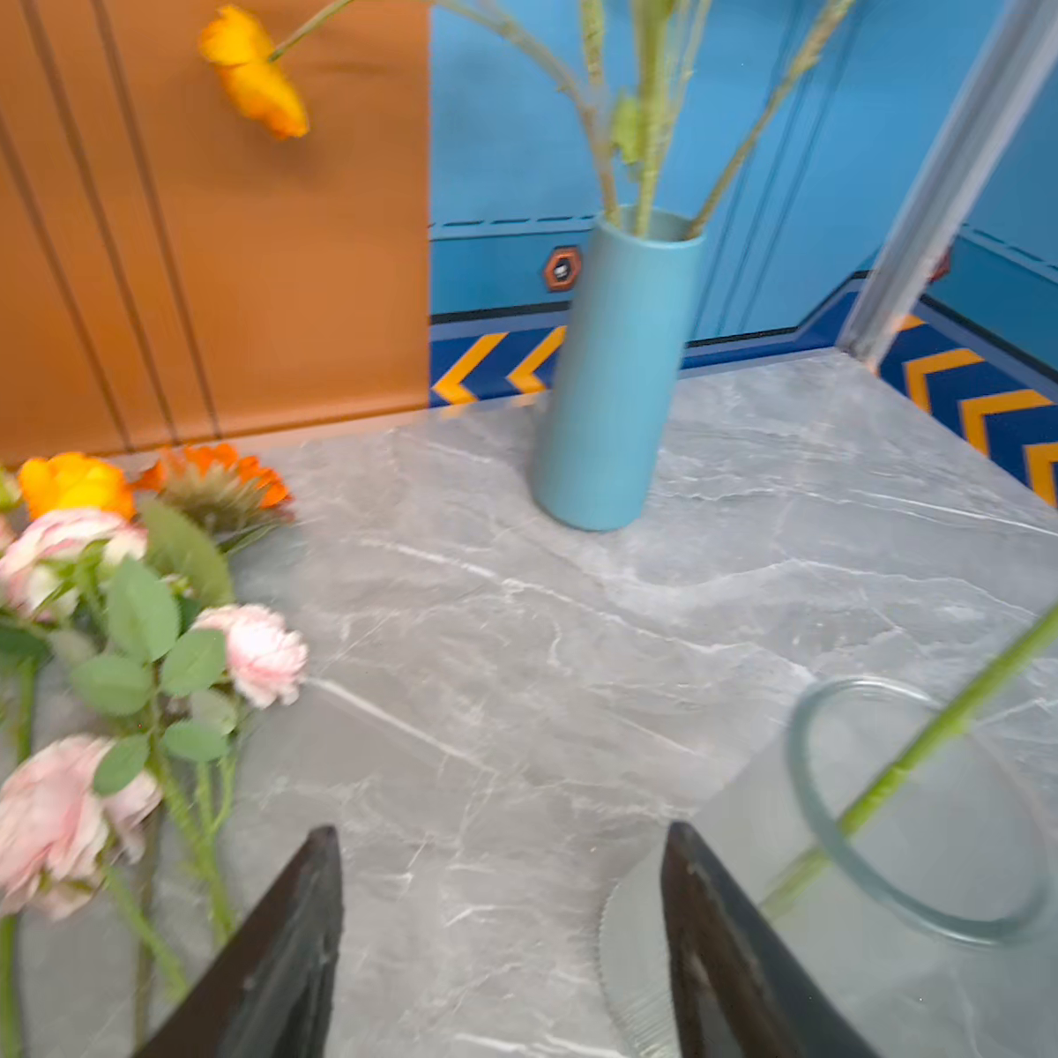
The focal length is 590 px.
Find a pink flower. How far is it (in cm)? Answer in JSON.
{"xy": [45, 828], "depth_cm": 26.4}
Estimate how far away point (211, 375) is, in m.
0.515
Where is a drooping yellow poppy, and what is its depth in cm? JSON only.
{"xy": [234, 38], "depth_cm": 32.4}
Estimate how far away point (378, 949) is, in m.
0.288
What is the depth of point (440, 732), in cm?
36.4
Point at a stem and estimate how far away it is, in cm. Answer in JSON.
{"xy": [815, 46], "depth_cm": 33.4}
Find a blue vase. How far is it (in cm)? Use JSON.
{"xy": [633, 306], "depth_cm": 37.1}
